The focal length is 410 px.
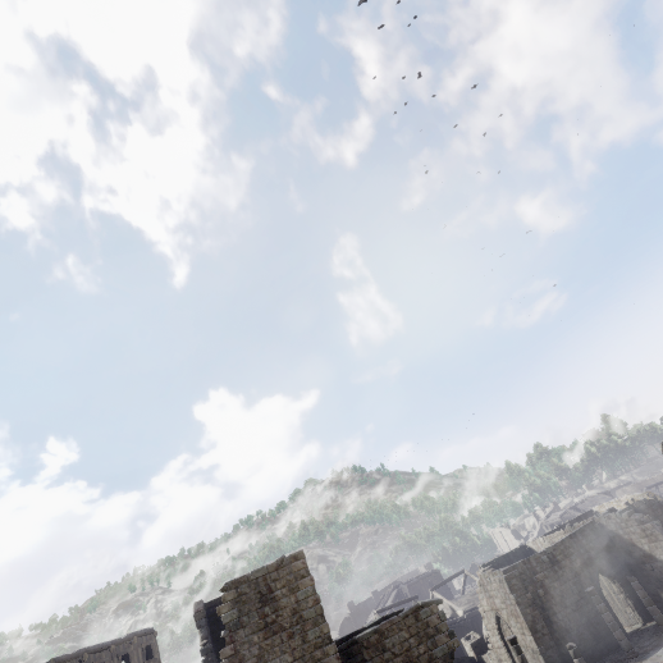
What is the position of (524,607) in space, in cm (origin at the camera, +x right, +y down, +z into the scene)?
(1310, 1895, 2661)

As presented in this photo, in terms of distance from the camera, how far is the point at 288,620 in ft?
60.2

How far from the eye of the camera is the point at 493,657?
30.6 meters

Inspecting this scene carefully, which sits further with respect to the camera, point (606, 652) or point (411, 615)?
point (606, 652)

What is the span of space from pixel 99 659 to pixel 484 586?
27.1m

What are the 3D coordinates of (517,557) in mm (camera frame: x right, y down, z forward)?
(18062, 22184, 38256)

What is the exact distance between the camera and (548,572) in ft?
94.2

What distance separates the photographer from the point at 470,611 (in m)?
42.5

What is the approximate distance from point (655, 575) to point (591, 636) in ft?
21.4

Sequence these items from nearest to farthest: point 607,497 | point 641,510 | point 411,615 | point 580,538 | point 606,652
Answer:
1. point 411,615
2. point 606,652
3. point 580,538
4. point 641,510
5. point 607,497

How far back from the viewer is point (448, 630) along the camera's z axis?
1993 cm

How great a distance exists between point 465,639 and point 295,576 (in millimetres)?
24518

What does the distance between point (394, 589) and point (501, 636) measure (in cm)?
3420

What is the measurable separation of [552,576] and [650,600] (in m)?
5.75

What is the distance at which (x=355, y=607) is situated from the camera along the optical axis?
69.9 m

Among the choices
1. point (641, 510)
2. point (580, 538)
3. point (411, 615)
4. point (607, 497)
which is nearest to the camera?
point (411, 615)

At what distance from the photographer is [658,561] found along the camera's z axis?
90.8ft

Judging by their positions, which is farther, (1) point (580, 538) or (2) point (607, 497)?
(2) point (607, 497)

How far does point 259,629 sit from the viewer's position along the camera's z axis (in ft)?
59.1

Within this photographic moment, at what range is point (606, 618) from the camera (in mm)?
24830

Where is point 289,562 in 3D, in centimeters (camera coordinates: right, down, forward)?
(-208, 1172, 1982)

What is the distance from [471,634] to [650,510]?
1859 cm

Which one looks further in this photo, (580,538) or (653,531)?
(580,538)
